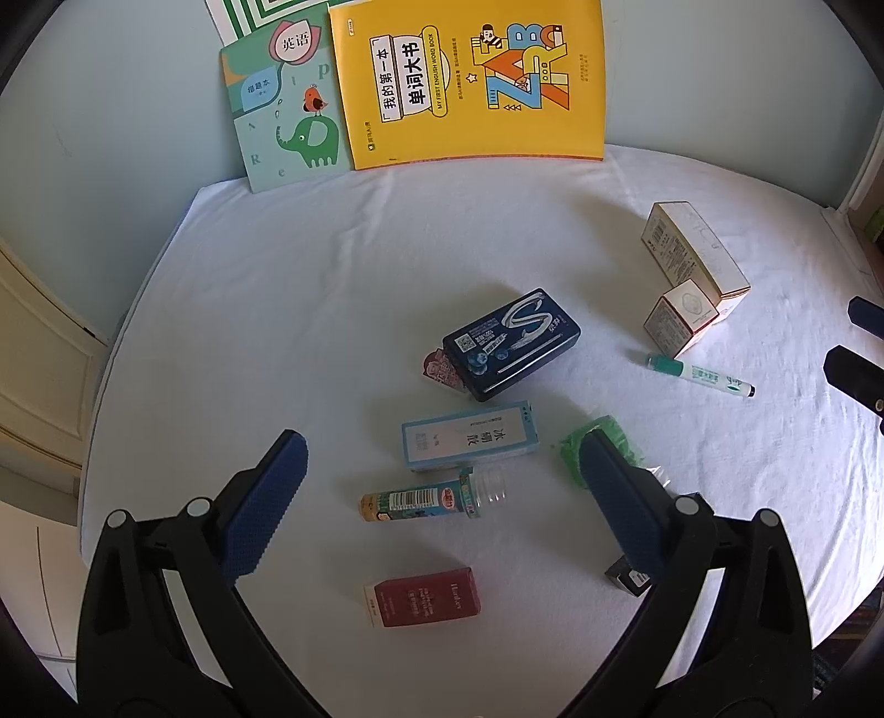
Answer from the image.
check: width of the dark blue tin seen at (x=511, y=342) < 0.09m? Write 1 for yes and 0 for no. 1
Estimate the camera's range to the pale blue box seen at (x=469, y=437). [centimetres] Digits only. 20.2
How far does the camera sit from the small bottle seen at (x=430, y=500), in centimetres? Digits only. 19.1
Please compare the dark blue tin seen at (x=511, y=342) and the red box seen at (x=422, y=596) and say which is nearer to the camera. red box
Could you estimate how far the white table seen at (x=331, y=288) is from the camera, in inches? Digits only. 11.9
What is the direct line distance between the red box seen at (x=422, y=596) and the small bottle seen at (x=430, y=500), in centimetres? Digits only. 6.2
